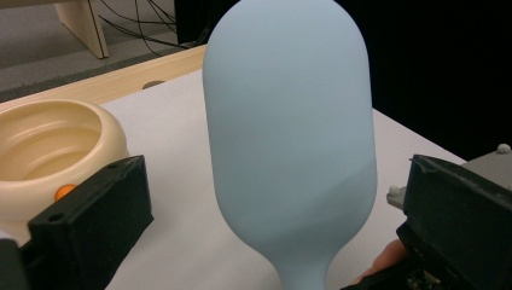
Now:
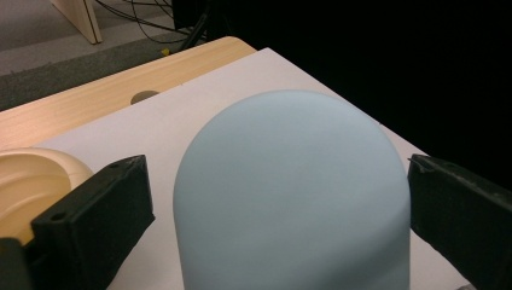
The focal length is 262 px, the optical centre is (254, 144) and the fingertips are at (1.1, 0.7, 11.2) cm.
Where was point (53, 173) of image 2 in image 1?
[84, 125]
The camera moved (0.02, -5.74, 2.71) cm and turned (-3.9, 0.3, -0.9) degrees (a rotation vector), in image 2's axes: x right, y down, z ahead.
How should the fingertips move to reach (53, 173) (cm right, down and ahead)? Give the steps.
In image 1: (84, 125)
Lens distortion: small
Corrected for the turn = (84, 125) rotated by (3.9, -0.3, 0.9) degrees = (81, 104)
Parallax in y = 104 - 173 = -69 px
Pixels from centre = 104 - 144 = -40 px
Depth = (focal length * move down - pixels from centre * move ahead) / parallax = (262 * (-5.74) - (-40) * 2.71) / (-69) = (-1503.88 - (-108.4)) / (-69) = -1395.48 / (-69) = 20.2 cm
Right of the camera: about -15.7 cm
Down from the camera: about 2.2 cm
From the fingertips = (right, down, depth) - fingertips = (-15.7, 2.2, 20.2) - (1.1, 0.7, 11.2) = (-16.8, 1.5, 9.0) cm
Is that point where the fingertips would close? no
